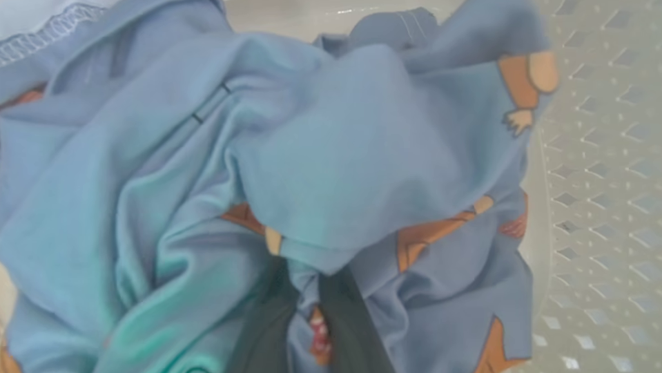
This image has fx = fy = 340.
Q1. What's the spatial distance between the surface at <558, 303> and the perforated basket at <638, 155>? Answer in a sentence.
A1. Between the surface at <558, 303> and the perforated basket at <638, 155>, the distance is 7.1 cm.

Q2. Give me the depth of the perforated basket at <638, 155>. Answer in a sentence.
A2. The perforated basket at <638, 155> is at a depth of 11.4 cm.

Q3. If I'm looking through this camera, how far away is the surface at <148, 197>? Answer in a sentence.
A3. From the viewpoint of this photo, the surface at <148, 197> is 7.6 cm away.

